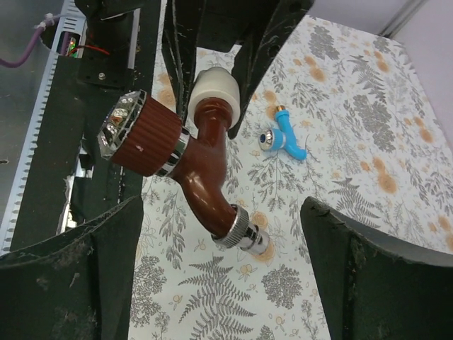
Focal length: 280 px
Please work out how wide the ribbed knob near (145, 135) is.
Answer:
34 mm
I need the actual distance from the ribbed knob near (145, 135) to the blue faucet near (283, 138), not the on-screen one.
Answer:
373 mm
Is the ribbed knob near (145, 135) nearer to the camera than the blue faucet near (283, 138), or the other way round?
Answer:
the ribbed knob
